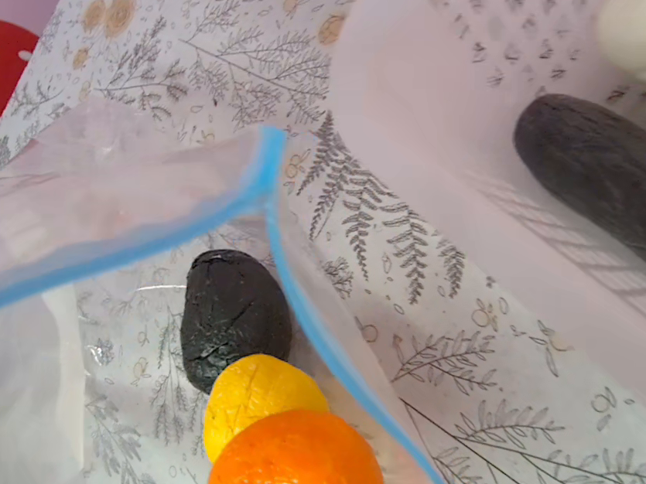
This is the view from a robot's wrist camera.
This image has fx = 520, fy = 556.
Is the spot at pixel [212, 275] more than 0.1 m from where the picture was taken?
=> yes
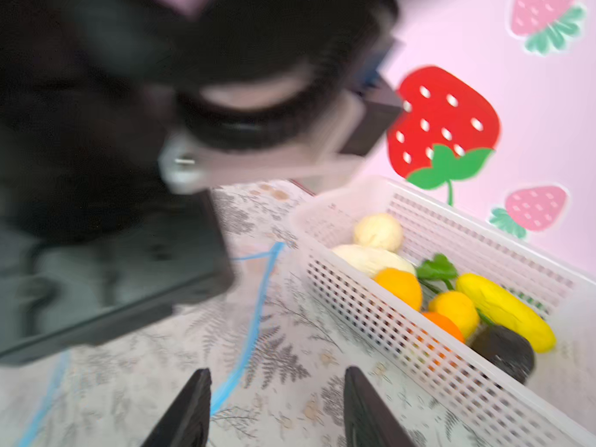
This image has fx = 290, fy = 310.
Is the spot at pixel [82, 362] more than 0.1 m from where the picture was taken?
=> yes
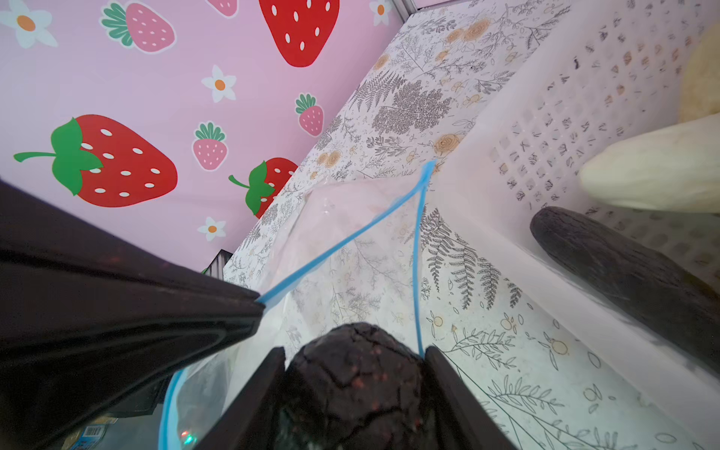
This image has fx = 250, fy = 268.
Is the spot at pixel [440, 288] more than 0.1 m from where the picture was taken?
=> yes
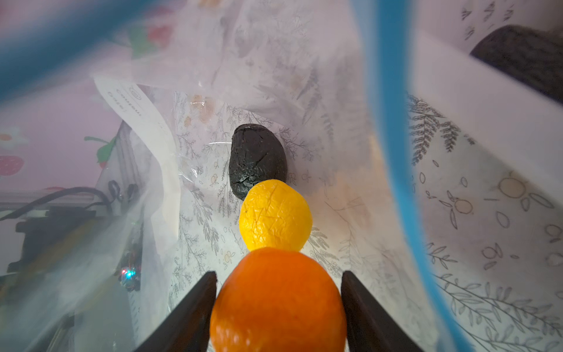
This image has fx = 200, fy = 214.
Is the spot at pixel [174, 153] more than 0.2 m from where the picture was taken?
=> yes
